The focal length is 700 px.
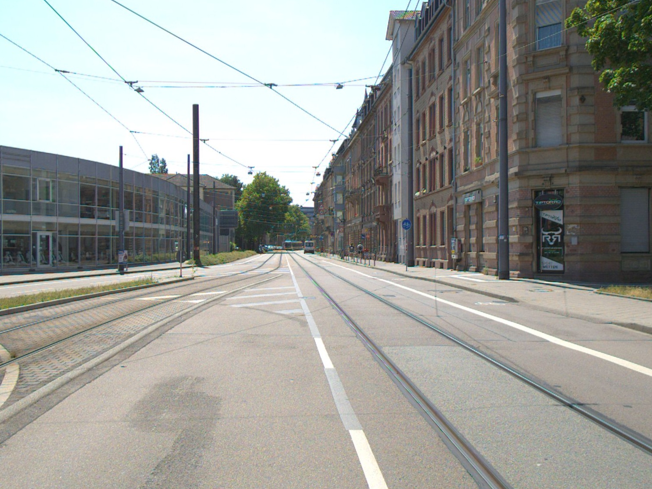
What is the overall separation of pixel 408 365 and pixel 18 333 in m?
7.29

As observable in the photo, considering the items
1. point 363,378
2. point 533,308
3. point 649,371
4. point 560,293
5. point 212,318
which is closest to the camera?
point 363,378

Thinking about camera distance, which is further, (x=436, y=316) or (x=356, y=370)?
(x=436, y=316)

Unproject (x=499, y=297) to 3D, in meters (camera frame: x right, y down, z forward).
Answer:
(5.27, 1.53, 21.50)

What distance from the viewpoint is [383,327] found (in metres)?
13.3

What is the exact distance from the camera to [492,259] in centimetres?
3178

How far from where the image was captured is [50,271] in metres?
44.6

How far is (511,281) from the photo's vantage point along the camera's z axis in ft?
86.3

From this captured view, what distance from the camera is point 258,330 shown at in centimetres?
1255

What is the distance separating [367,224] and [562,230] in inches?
2018

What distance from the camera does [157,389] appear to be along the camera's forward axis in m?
7.45

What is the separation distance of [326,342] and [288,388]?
3811 mm

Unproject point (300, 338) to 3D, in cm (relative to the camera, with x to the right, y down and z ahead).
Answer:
(-42, 147, 1154)

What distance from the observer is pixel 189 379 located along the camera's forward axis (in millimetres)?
8052

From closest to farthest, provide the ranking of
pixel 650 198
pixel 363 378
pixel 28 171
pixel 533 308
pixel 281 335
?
pixel 363 378 < pixel 281 335 < pixel 533 308 < pixel 650 198 < pixel 28 171

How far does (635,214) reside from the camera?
2698 centimetres

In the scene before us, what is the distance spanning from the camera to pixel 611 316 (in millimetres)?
15102

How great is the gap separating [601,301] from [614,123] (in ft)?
34.6

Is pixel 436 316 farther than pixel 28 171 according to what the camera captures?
No

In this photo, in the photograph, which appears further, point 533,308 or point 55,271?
point 55,271

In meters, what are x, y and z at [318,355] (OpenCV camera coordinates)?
(-0.11, 1.49, 9.84)

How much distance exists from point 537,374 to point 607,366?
1.19 m

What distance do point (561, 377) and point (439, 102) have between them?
3592 cm
